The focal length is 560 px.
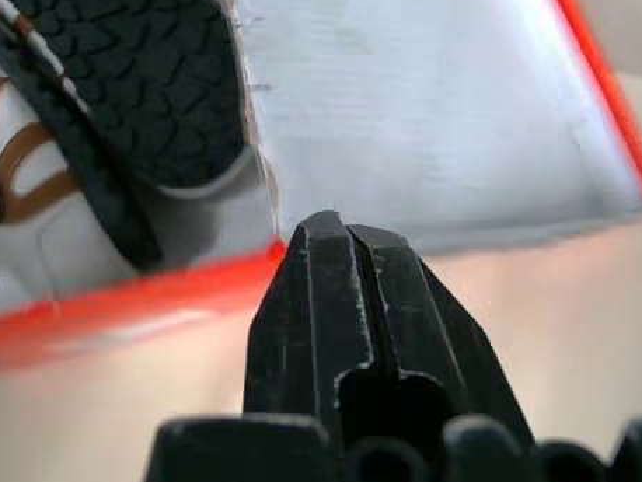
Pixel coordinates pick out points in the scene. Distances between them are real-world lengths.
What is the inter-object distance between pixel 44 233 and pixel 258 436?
15.9 centimetres

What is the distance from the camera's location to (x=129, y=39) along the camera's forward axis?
0.639 ft

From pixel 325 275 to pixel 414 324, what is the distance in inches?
0.50

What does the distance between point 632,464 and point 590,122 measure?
0.15 metres

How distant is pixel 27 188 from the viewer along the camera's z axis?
7.28 inches

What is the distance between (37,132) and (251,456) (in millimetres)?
179

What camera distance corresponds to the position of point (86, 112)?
194mm

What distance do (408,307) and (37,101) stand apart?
176mm

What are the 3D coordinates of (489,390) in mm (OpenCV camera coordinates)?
(19, 16, 62)

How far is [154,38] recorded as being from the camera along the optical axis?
19.5 centimetres

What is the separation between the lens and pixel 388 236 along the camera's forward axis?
3.25 inches

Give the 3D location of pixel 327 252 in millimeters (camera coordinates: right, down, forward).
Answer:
(1, 1, 75)

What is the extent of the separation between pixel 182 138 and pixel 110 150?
30 mm

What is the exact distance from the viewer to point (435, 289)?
7.3 centimetres

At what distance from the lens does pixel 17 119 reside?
0.19 meters

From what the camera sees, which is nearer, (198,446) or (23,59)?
(198,446)

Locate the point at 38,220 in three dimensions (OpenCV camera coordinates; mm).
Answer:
(-95, -7, 183)

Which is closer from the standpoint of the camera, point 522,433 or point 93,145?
point 522,433

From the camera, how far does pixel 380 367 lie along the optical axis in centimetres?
6.2

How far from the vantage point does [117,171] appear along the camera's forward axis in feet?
0.65

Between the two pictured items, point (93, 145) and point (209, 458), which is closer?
point (209, 458)
